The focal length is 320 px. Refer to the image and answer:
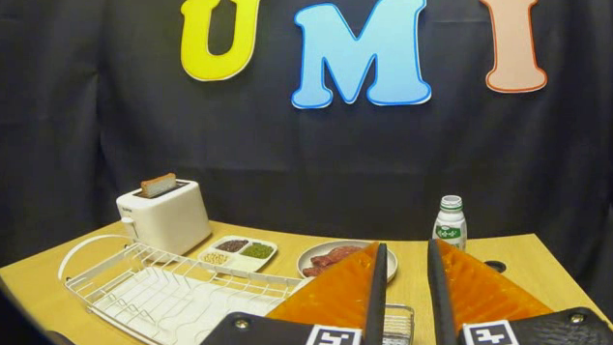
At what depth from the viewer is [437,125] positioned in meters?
0.667

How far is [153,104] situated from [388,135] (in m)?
0.747

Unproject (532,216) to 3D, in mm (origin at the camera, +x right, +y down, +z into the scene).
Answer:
(559, 160, 661)

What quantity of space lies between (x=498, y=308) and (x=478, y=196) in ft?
2.292

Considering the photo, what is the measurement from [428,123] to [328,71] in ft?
0.922

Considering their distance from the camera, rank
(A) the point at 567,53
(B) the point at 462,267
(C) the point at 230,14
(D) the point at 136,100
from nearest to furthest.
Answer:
(B) the point at 462,267
(A) the point at 567,53
(C) the point at 230,14
(D) the point at 136,100

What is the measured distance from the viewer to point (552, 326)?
0.057 metres

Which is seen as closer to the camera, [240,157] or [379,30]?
[379,30]

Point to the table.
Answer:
(520, 276)

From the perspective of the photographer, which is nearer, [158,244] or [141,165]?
[158,244]

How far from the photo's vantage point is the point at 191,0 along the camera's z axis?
816 mm

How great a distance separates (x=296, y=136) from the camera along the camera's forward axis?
0.795 metres

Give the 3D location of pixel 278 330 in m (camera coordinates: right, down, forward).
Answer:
(-0.012, 0.052, 0.082)

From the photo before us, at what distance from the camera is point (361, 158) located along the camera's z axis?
2.461ft

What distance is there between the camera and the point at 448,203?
1.632 ft

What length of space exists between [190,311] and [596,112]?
1029mm

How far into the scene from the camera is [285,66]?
2.497ft

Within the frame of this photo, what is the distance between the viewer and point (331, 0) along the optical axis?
68.0cm
